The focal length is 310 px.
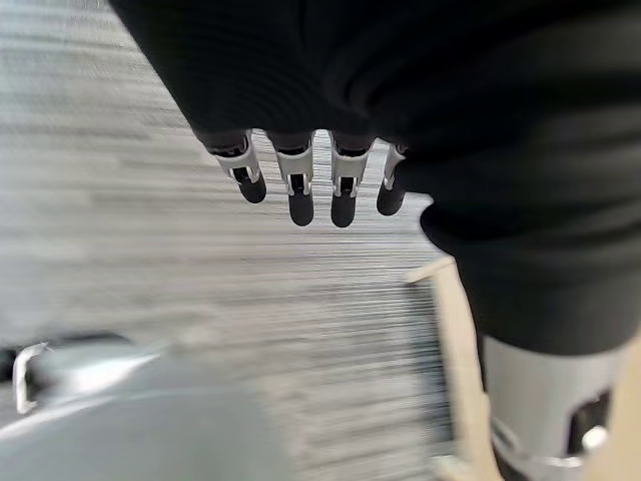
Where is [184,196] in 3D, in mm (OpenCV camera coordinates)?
(-246, -107, 543)

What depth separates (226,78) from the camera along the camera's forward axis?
0.067m

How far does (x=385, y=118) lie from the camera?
66mm

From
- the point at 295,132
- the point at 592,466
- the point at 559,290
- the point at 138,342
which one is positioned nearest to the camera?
the point at 559,290

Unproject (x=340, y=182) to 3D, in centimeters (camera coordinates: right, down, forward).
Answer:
(0.6, -3.8, 15.6)

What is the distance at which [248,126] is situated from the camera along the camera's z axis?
83 millimetres

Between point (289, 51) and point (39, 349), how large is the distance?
0.562 m

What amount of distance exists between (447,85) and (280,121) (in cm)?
4.3

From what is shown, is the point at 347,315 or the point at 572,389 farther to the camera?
the point at 347,315

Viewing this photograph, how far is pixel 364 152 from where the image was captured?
0.125m

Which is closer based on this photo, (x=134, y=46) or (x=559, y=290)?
(x=559, y=290)

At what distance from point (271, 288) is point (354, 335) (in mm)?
184

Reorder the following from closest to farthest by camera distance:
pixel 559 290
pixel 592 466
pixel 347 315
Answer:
pixel 559 290 → pixel 592 466 → pixel 347 315

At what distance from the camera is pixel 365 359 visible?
606 mm

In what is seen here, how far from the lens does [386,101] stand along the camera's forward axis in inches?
2.42

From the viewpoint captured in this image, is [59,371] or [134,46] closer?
[59,371]

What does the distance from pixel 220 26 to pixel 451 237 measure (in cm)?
6.1

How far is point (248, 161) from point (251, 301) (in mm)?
442

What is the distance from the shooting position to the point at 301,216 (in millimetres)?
188

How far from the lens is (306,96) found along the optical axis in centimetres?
7.3

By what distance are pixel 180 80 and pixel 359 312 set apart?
0.577 metres

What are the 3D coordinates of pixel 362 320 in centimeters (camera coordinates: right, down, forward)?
(6.9, 12.2, 61.8)

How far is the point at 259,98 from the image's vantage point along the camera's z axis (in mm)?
73
